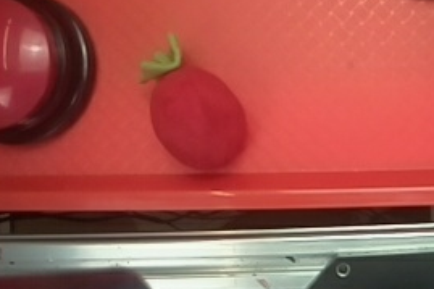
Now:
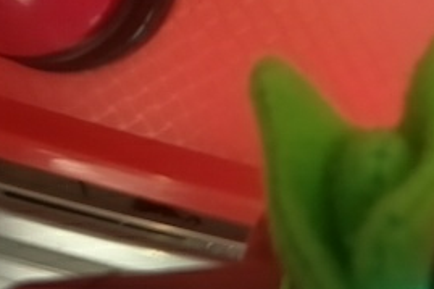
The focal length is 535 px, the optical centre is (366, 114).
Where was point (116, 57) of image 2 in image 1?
[69, 122]
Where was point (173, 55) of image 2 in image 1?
[106, 114]
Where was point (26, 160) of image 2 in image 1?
[26, 208]
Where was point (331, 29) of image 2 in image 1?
[198, 65]
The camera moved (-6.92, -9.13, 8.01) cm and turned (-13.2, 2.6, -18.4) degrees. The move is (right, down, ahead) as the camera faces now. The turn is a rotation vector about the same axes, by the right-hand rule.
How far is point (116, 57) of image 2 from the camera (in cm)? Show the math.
Same point in image 1: (69, 122)
Lens distortion: too large to triangulate
Depth: about 18.4 cm
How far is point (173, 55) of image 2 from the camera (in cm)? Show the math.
Same point in image 1: (106, 114)
Lens distortion: too large to triangulate
Depth: about 19.3 cm
